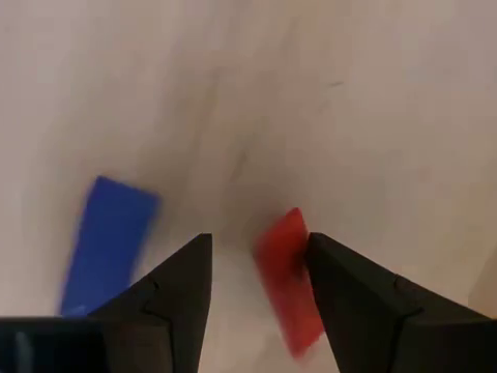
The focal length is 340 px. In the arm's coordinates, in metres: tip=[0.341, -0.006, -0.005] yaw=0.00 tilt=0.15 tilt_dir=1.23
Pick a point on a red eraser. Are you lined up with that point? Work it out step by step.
Red eraser: at (288, 280)
Spot straight below the gripper: (265, 244)
Offset right in the picture ≈ 0.007 m
Offset up in the picture ≈ -0.011 m
Picture right, in the arm's axes = (cos(yaw), sin(yaw)) = (cos(0.00), sin(0.00)) = (1.000, 0.000)
Picture up, in the arm's axes = (-sin(yaw), cos(yaw)) = (0.000, 1.000)
Move = offset right * picture right + offset up * picture up = 0.007 * (1.000, 0.000) + (-0.011) * (0.000, 1.000) = (0.007, -0.011) m
New position = tip + move = (0.341, -0.006) + (0.007, -0.011) = (0.348, -0.017) m
Length of the move = sqrt(0.007^2 + (-0.011)^2) = 0.013 m
Lined up (within 0.02 m)? 0.013 < 0.02, so yes
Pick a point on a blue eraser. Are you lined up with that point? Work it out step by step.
Blue eraser: at (108, 245)
Spot straight below the gripper: (265, 244)
Offset right in the picture ≈ -0.050 m
Offset up in the picture ≈ 0.001 m
Picture right, in the arm's axes = (cos(yaw), sin(yaw)) = (cos(0.00), sin(0.00)) = (1.000, 0.000)
Picture up, in the arm's axes = (-sin(yaw), cos(yaw)) = (0.000, 1.000)
Move = offset right * picture right + offset up * picture up = -0.050 * (1.000, 0.000) + 0.001 * (0.000, 1.000) = (-0.050, 0.001) m
New position = tip + move = (0.341, -0.006) + (-0.050, 0.001) = (0.291, -0.005) m
Length of the move = sqrt((-0.050)^2 + 0.001^2) = 0.050 m
Lined up (within 0.02 m)? 0.050 >= 0.02, so no
